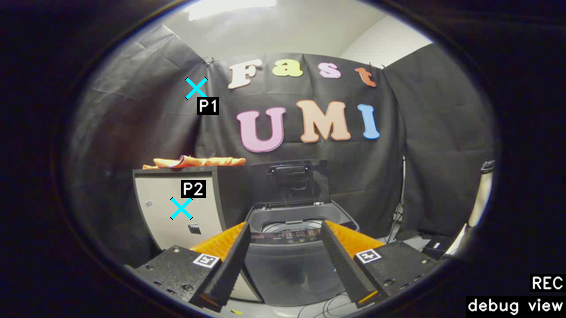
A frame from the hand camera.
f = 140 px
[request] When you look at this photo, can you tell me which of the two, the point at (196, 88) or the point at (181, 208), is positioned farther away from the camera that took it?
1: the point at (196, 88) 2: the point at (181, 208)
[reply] 1
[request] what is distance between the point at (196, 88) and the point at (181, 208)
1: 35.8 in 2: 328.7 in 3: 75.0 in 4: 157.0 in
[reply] 1
